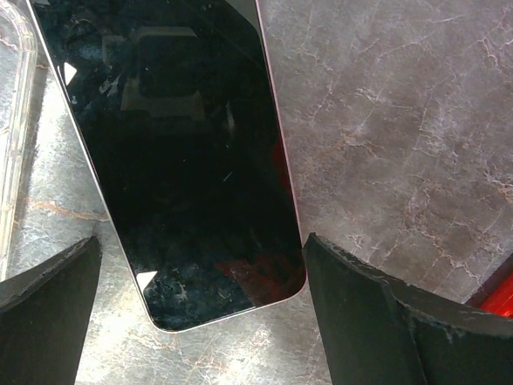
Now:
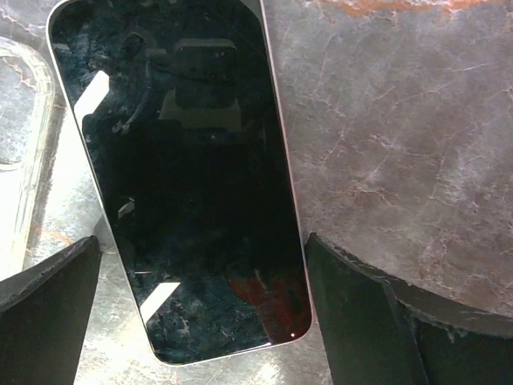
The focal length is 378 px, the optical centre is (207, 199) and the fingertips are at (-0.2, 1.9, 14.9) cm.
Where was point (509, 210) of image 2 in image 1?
[484, 158]
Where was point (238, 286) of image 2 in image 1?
[234, 246]
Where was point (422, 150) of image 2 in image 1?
[405, 102]
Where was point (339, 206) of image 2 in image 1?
[329, 161]
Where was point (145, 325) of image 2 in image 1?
[142, 293]
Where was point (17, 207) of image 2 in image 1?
[3, 176]
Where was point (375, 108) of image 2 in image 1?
[361, 61]
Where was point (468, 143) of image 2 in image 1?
[447, 94]
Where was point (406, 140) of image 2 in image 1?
[391, 92]
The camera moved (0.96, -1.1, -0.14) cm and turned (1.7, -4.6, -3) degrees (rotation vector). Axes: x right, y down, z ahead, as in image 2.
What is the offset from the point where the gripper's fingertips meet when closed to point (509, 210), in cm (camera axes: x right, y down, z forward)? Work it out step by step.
Match in image 1: (484, 158)
Lens distortion: small
Corrected for the turn = (484, 158) rotated by (-1.7, 4.6, 3) degrees = (535, 183)
Disparity in y = 183 - 210 = -27 px
Pixels from centre = 183 - 199 = -16 px
Depth = (focal length · move down - pixels from centre · move ahead) / disparity = (378 · (-1.1) - (-16) · (-0.14)) / (-27) = (-415.8 - 2.24) / (-27) = -418.04 / (-27) = 15.5 cm
Right of the camera = (x - centre x) · depth / focal length = (509 - 207) · 15.5 / 378 = 12.4 cm
Down from the camera = (y - centre y) · depth / focal length = (210 - 199) · 15.5 / 378 = 0.5 cm
Offset = (right, down, depth) - fingertips = (12.4, 0.5, 15.5) - (-0.2, 1.9, 14.9) = (12.6, -1.4, 0.6) cm
Would the fingertips close on that exact spot? no
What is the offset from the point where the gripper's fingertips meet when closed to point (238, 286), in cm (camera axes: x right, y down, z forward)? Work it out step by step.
Match in image 1: (234, 246)
Lens distortion: small
Corrected for the turn = (234, 246) rotated by (-1.7, 4.6, 3) degrees = (262, 260)
Disparity in y = 260 - 286 = -26 px
Pixels from centre = 260 - 199 = 61 px
Depth = (focal length · move down - pixels from centre · move ahead) / disparity = (378 · (-1.1) - 61 · (-0.14)) / (-26) = (-415.8 - (-8.54)) / (-26) = -407.26 / (-26) = 15.7 cm
Right of the camera = (x - centre x) · depth / focal length = (238 - 207) · 15.7 / 378 = 1.3 cm
Down from the camera = (y - centre y) · depth / focal length = (286 - 199) · 15.7 / 378 = 3.6 cm
Offset = (right, down, depth) - fingertips = (1.3, 3.6, 15.7) - (-0.2, 1.9, 14.9) = (1.5, 1.7, 0.8) cm
Would the fingertips close on that exact spot? maybe
